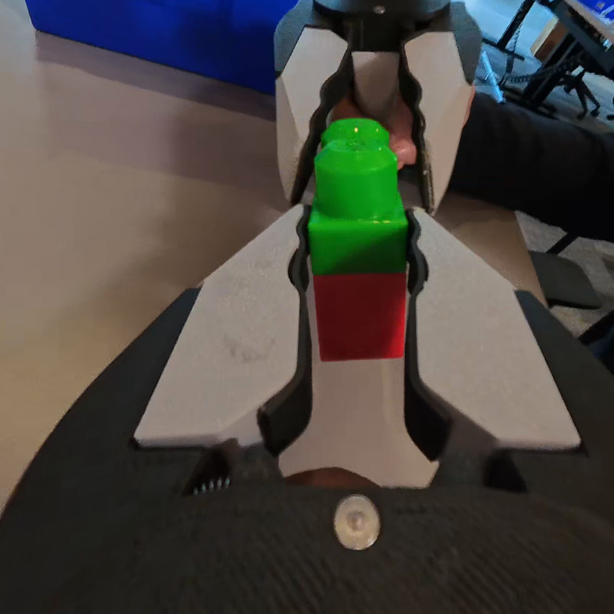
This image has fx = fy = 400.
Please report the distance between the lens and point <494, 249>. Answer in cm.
33.0 centimeters
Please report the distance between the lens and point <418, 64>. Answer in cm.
15.7 centimeters
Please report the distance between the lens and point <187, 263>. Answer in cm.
23.8 centimeters
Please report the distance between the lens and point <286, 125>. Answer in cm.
15.4 centimeters
